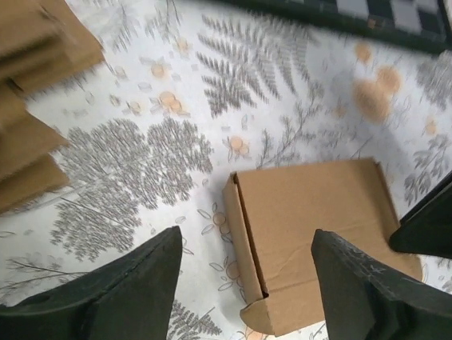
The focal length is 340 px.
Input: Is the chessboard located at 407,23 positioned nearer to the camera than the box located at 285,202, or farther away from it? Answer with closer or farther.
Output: Farther
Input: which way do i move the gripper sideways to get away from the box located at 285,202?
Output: Left
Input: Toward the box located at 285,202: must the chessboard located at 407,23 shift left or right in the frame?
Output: Left
